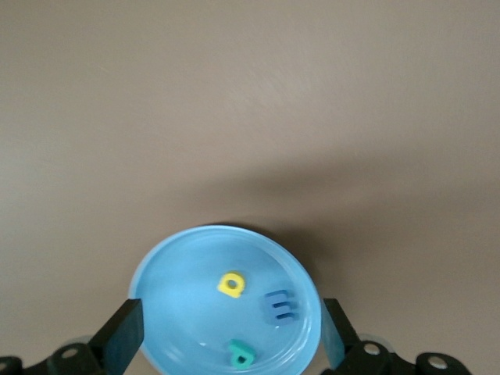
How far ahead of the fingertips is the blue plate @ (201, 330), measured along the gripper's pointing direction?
15.9 centimeters
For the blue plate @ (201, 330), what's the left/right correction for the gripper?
4.6 centimeters to the left
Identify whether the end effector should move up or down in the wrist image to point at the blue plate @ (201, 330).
Down
